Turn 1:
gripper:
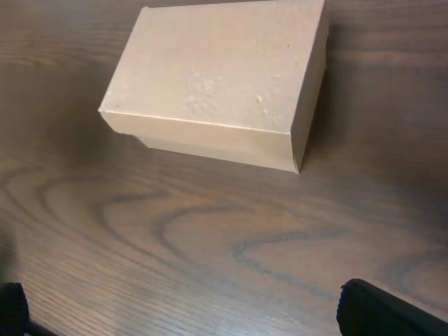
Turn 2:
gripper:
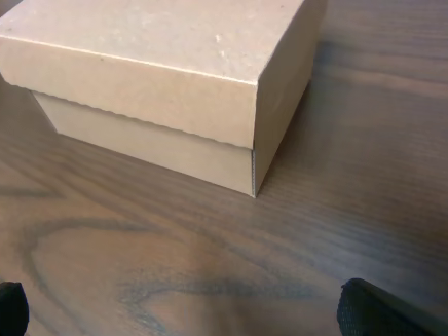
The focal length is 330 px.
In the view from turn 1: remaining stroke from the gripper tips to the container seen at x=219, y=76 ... 9 in
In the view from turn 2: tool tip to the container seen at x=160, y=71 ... 5 in
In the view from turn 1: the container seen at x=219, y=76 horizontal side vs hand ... right
